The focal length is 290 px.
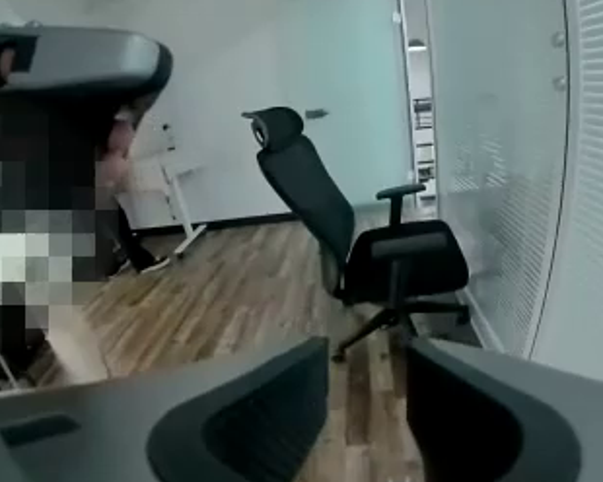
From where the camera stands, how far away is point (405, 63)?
2130 millimetres

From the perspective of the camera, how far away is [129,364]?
1.58 meters

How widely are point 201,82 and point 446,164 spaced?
2.37 meters

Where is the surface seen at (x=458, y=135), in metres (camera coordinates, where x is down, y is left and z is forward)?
(-0.488, -0.718, 1.157)

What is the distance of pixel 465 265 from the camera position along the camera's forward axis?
1002mm

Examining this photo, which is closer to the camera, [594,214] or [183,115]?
[594,214]

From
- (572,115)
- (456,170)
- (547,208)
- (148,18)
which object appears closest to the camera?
(572,115)

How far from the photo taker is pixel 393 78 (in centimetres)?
221.4

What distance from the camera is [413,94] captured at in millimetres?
2289

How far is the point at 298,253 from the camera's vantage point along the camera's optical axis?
2431 mm

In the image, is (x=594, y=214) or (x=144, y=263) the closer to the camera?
(x=594, y=214)

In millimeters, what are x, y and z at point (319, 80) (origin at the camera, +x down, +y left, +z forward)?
(-1413, -120, 2345)

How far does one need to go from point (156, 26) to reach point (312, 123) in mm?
1881

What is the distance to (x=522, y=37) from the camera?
513 mm

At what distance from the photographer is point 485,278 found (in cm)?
109.4

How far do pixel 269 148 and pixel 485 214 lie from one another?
0.88 meters

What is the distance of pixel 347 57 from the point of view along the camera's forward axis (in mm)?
2212

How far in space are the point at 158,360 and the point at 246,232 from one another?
5.412ft

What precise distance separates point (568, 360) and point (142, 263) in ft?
9.71

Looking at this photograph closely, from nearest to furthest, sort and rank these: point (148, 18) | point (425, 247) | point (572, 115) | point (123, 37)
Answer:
point (123, 37) → point (572, 115) → point (425, 247) → point (148, 18)

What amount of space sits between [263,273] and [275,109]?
133.4cm

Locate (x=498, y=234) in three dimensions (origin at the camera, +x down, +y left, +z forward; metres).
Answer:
(-0.008, -0.716, 0.910)

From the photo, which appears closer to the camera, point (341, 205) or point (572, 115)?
point (572, 115)
